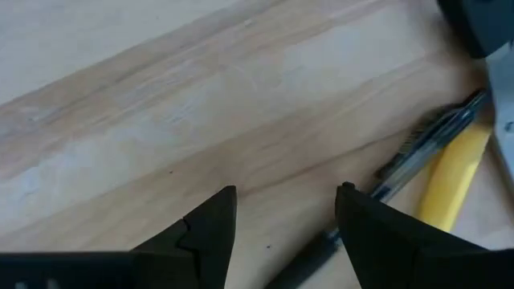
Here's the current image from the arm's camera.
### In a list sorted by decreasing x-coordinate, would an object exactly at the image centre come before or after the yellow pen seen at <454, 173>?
after

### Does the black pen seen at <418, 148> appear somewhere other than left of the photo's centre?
yes

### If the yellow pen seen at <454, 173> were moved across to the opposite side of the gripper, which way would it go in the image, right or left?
left

